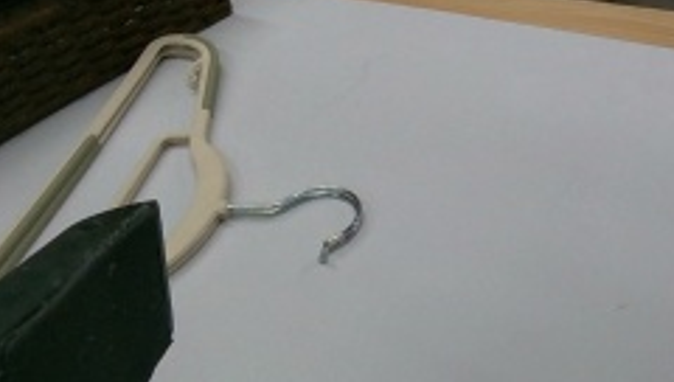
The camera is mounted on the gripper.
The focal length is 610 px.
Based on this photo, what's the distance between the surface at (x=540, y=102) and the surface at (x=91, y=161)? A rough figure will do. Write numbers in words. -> Two hundred ninety-seven millimetres.
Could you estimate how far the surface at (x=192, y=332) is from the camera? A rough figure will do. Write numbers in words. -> Two hundred ninety millimetres.
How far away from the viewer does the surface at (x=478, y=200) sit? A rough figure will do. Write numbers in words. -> Three hundred seventeen millimetres.
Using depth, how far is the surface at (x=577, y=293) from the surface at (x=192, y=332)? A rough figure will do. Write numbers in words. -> One hundred seventy-six millimetres.
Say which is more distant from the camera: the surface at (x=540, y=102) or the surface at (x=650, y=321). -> The surface at (x=540, y=102).
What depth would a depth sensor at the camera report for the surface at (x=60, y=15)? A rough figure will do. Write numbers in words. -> Four hundred sixty-three millimetres.
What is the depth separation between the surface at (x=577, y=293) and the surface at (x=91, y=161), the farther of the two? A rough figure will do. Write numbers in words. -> One hundred sixty-four millimetres.
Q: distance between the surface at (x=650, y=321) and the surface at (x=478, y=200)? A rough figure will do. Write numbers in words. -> One hundred six millimetres.
